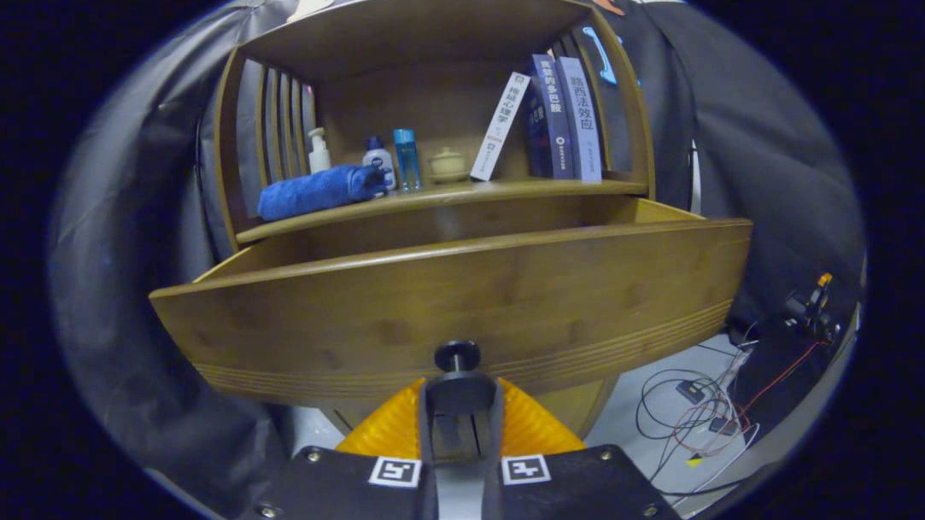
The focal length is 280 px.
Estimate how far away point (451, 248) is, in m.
0.14
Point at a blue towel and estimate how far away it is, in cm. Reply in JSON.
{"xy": [345, 184], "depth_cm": 30.5}
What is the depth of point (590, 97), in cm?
30.1
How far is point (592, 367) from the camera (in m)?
0.19
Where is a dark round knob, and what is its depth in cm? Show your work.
Location: (459, 353)
Opposite edges: (434, 357), (480, 354)
Apparent size = √((480 − 434)² + (357 − 354)²) = 46 px
Physical size ≈ 2.7 cm
Distance = focal length × physical size ÷ apparent size = 280 × 2.7 ÷ 46 = 16.4 cm
